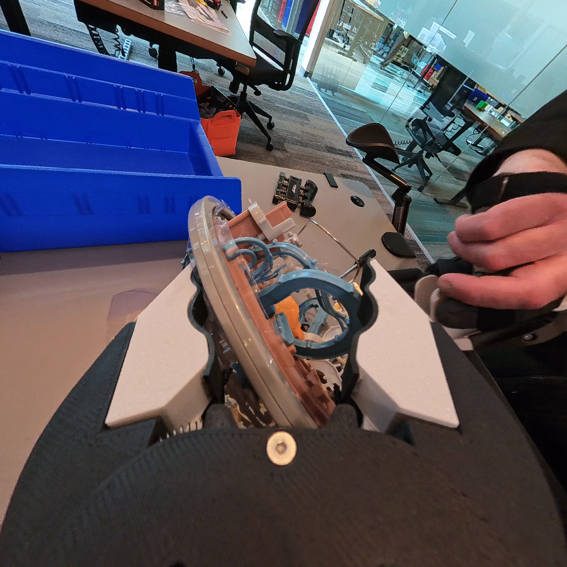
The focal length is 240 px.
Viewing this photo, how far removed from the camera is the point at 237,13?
126.86 inches

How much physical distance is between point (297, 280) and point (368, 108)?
15.269 ft

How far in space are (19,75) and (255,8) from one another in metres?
2.205

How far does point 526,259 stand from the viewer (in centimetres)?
16.0

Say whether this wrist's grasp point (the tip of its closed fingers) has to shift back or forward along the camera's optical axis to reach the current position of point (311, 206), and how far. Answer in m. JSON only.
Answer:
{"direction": "forward", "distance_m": 0.251}

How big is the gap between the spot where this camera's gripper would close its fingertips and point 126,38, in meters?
3.241

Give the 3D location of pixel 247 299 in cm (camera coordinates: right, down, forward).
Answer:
(-1.5, 0.7, 9.9)

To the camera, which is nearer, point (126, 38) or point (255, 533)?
point (255, 533)

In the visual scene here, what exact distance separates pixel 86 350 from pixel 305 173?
463mm

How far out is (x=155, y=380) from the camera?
0.218 ft

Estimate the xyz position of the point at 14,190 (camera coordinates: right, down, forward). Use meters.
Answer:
(-0.199, -0.069, 0.176)

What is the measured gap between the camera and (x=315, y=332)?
18.8cm

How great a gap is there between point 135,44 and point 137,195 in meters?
3.107

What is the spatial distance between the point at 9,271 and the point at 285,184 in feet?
1.225

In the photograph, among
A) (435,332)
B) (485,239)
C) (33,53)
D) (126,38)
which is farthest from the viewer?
(126,38)

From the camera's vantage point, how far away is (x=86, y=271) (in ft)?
0.793

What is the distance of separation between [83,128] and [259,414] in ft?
1.382

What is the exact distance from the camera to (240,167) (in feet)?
1.408

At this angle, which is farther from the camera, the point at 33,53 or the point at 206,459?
the point at 33,53

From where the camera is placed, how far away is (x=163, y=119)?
34.4cm

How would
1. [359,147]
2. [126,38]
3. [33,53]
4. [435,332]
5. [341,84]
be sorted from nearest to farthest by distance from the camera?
[435,332] < [33,53] < [359,147] < [126,38] < [341,84]

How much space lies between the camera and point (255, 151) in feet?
6.225

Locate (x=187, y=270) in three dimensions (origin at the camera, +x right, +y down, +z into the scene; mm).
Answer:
(-47, -7, 116)

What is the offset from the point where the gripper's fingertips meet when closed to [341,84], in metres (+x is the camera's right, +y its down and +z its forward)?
(0.889, -3.013, 3.475)

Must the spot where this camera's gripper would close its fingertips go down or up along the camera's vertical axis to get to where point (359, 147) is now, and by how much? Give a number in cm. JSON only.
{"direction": "up", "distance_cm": 25.4}

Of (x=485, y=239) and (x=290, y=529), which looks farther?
(x=485, y=239)

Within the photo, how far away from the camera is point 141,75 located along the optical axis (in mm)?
302
